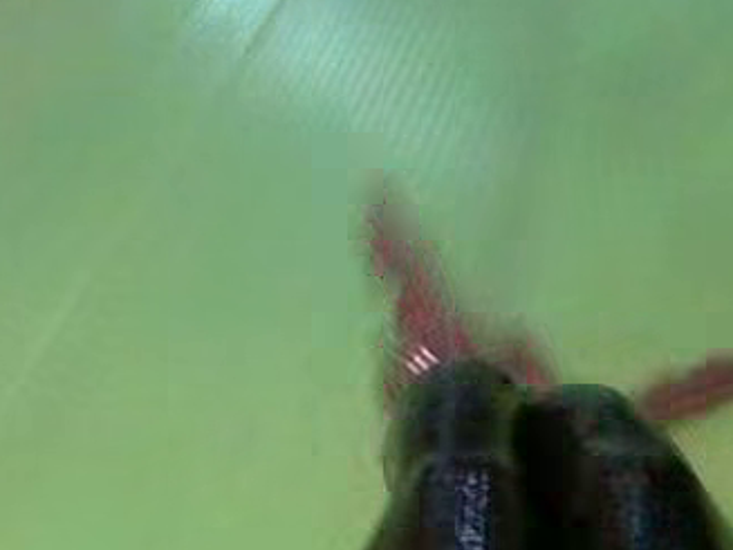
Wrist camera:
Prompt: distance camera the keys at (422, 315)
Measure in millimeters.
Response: 142

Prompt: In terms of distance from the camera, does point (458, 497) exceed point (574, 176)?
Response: no

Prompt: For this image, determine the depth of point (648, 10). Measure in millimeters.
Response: 188

